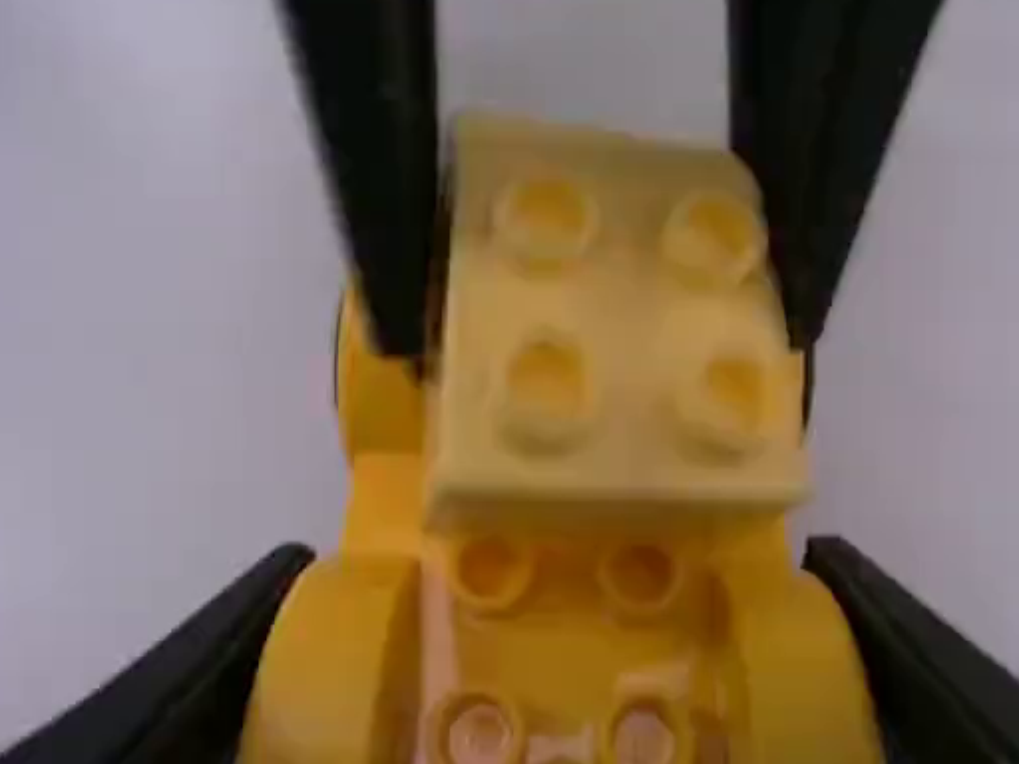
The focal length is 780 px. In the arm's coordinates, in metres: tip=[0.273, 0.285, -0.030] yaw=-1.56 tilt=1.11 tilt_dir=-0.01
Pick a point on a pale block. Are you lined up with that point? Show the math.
Pale block: at (613, 319)
Spot straight below the gripper: (569, 585)
Offset right in the image ≈ 0.003 m
Offset up in the image ≈ 0.016 m
Image right, in the arm's axes = (cos(yaw), sin(yaw)) = (cos(-1.56), sin(-1.56)) = (0.011, -1.000)
Image up, in the arm's axes = (-sin(yaw), cos(yaw)) = (1.000, 0.011)
Move = offset right · image right + offset up · image up = 0.003 · (0.011, -1.000) + 0.016 · (1.000, 0.011) = (0.016, -0.003) m
Goal = tip + move = (0.273, 0.285) + (0.016, -0.003) = (0.289, 0.282) m
Distance to move = √(0.016² + (-0.003)²) = 0.016 m
Lined up (within 0.02 m)? 0.016 < 0.02, so yes
